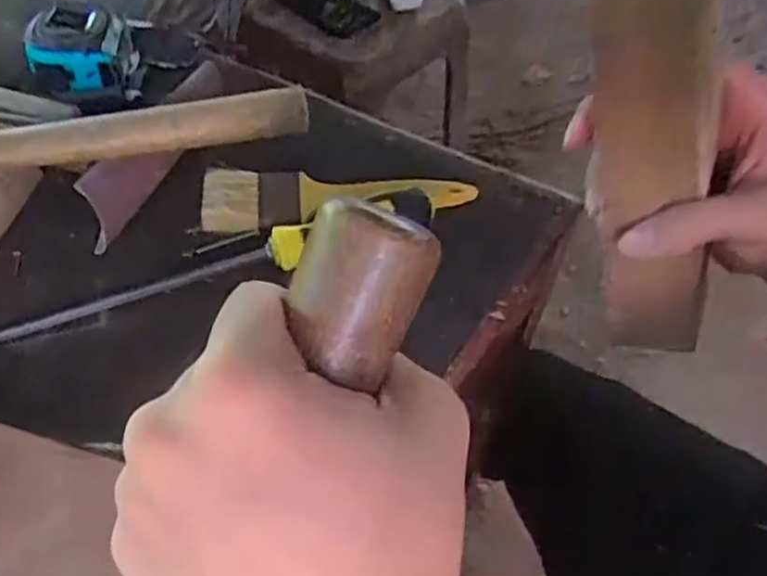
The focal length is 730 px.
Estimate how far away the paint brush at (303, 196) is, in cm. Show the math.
Edge pixels: (202, 187), (472, 201)
True size parallel to the image plane ≈ 17.9 cm
Apparent size = sqrt((472 - 202)^2 + (201 - 187)^2) = 270 px
Depth = focal length * true size / apparent size = 730 * 17.9 / 270 = 48.4 cm
